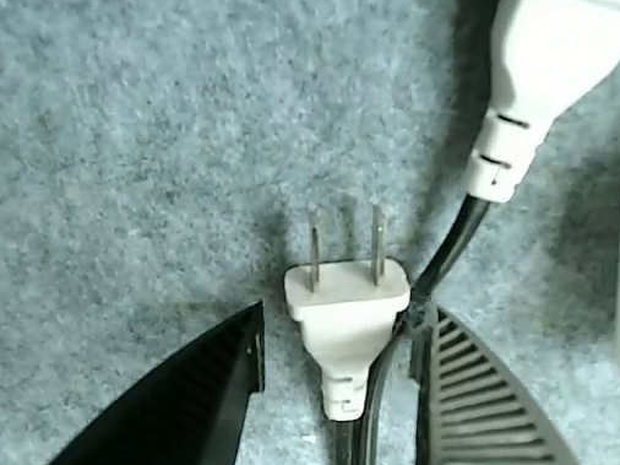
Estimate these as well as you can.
Now find how far the spot at pixel [527, 400] is from the grey carpet at pixel [87, 133]. Give it in cm. about 9.3 centimetres
Which is the far one, the spot at pixel [194, 3] or the spot at pixel [604, 248]? the spot at pixel [604, 248]
I want to know how far the white two-prong plug at pixel [346, 302] is from the camera. Give it in cm. about 10.9 centimetres
what is distance of the spot at pixel [527, 400] to the camera
Give it in cm. about 9.4 centimetres
